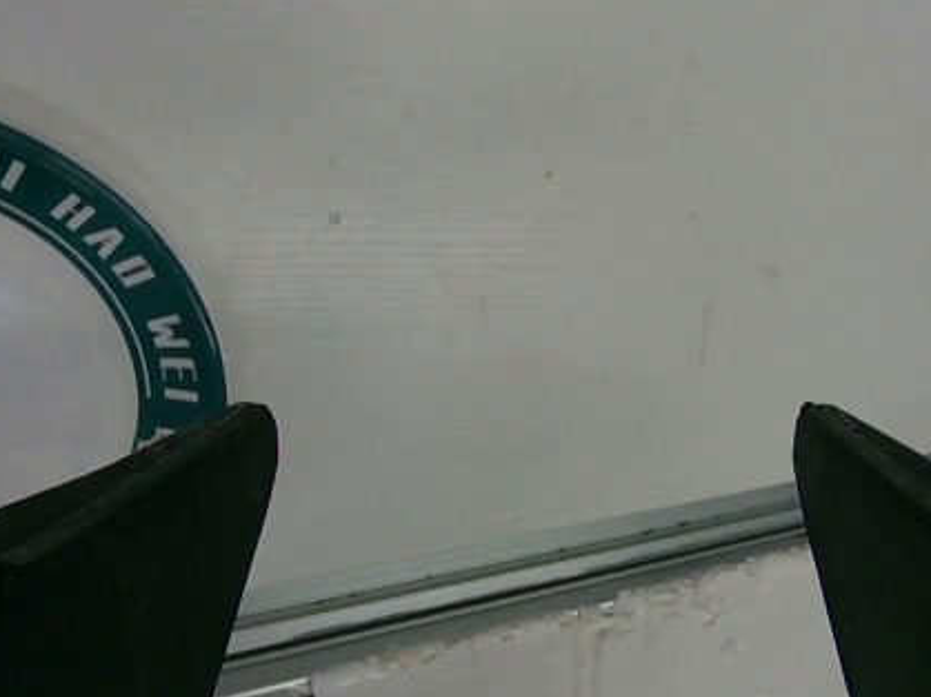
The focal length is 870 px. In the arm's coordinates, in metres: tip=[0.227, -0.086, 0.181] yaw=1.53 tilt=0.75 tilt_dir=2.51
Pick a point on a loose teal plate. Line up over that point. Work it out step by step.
Loose teal plate: pixel (29, 358)
Going straight down, the gripper lands at: (311, 240)
Gap right in the picture ≈ -0.092 m
Gap up in the picture ≈ -0.028 m
Picture right, in the arm's axes = (cos(yaw), sin(yaw)) = (cos(1.53), sin(1.53)) = (0.041, 0.999)
Picture up, in the arm's axes = (-sin(yaw), cos(yaw)) = (-0.999, 0.041)
Move = gap right · picture right + gap up · picture up = -0.092 · (0.041, 0.999) + (-0.028) · (-0.999, 0.041) = (0.024, -0.093) m
New position = tip + move = (0.227, -0.086) + (0.024, -0.093) = (0.251, -0.179) m
Distance to move = √(0.024² + (-0.093)²) = 0.096 m
Already lined up (within 0.02 m)? 0.096 ≥ 0.02, so no
